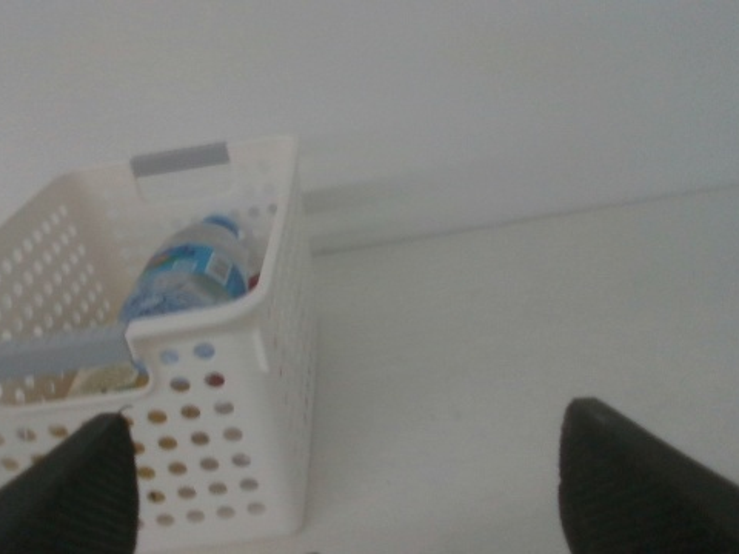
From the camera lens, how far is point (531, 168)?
621 mm

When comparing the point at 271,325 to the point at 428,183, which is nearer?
the point at 271,325

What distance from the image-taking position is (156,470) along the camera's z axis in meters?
0.307

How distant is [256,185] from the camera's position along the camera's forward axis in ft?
1.668

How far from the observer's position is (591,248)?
22.67 inches

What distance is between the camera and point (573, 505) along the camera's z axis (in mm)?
115

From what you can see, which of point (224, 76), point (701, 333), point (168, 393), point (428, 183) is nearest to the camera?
point (168, 393)

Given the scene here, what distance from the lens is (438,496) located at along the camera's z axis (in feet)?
1.181

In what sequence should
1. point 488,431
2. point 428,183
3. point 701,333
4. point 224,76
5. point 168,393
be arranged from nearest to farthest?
point 168,393 < point 488,431 < point 701,333 < point 224,76 < point 428,183

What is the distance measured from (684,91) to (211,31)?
15.40 inches

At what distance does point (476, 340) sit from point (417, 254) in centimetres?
15.2

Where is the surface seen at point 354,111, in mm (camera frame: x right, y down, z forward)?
(-12, -140, 589)

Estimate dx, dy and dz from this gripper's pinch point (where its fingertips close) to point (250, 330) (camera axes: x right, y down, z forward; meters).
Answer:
(-0.044, -0.009, 0.149)

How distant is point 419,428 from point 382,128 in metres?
0.288

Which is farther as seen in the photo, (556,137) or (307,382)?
(556,137)

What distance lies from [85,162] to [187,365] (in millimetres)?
396

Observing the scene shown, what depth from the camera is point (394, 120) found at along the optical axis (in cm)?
59.5

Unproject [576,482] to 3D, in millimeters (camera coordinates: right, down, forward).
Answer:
(33, 33, 113)

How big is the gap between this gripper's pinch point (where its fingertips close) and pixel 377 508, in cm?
25.5

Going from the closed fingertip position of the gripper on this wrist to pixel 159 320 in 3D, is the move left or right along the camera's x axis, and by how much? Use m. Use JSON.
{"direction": "left", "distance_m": 0.078}

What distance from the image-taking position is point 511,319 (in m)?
0.500

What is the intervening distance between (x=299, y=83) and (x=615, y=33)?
0.839 feet

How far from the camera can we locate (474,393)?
0.431m

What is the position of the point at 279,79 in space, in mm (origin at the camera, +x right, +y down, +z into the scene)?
(-74, -163, 573)

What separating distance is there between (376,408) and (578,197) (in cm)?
31.3

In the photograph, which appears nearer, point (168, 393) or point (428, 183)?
point (168, 393)

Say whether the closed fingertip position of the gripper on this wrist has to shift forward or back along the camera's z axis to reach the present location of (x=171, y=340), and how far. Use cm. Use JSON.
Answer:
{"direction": "forward", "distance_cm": 14.2}
